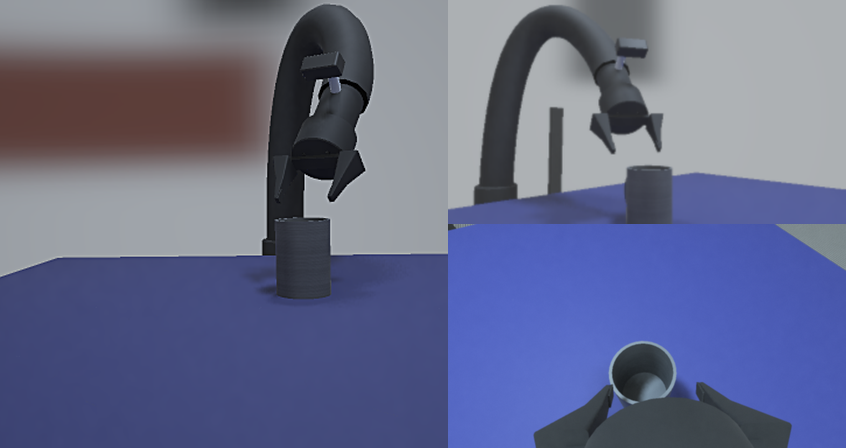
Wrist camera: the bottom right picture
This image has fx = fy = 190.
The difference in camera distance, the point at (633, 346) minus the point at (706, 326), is -117 millimetres.
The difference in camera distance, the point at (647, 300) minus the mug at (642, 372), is 76 millimetres.
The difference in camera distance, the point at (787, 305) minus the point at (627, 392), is 81 millimetres.
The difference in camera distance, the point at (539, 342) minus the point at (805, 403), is 53 millimetres.
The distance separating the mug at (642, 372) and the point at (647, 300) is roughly 142 millimetres.
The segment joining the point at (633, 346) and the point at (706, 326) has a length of 166 millimetres.
